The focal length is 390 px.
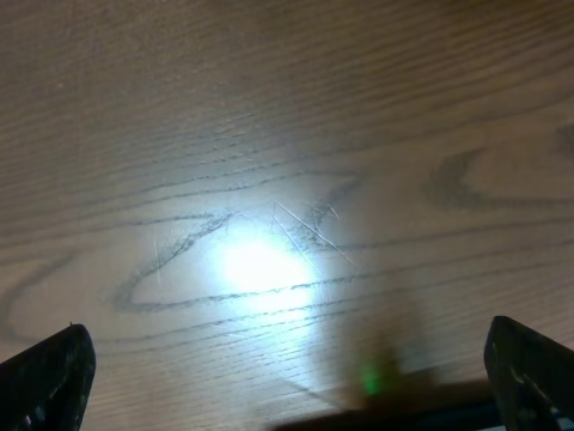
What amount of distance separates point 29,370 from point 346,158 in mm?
199

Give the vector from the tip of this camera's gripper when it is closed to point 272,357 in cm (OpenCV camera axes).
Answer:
(-1.0, 7.3, 20.0)

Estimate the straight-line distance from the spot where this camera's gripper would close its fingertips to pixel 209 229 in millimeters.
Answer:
170

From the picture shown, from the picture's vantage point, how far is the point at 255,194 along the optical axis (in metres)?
0.248

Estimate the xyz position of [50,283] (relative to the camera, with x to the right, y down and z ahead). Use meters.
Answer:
(-0.165, 0.047, 0.268)

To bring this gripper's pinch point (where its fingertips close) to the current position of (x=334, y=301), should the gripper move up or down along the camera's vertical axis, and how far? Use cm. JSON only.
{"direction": "down", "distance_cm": 2.7}

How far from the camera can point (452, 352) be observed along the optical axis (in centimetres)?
29.7

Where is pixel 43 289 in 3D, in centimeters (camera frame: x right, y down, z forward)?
(-17.1, 5.2, 27.0)

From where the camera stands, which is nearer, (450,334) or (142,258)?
(142,258)

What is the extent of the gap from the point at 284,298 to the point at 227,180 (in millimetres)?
94

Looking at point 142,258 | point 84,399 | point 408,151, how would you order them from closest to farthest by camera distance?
point 84,399 → point 408,151 → point 142,258

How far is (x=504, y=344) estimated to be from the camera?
88 millimetres

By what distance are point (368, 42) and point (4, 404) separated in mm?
221

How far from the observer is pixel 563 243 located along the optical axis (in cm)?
26.5

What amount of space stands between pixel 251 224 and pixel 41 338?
0.602 feet

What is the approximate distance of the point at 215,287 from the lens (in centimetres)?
27.2

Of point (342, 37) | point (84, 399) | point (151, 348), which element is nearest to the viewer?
point (84, 399)

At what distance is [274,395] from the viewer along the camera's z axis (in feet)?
1.014

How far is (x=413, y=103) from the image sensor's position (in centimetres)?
23.0

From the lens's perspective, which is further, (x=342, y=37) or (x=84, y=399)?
(x=342, y=37)

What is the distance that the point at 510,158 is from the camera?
24.3 centimetres

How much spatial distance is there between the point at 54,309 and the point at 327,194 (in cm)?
21.1

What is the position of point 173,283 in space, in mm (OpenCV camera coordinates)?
(-79, 47, 270)

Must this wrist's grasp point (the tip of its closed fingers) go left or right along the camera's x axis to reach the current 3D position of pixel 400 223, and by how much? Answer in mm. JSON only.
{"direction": "right", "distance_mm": 76}

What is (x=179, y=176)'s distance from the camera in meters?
0.243

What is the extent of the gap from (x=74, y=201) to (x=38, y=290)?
0.076 meters

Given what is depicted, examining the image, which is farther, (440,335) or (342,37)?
(440,335)
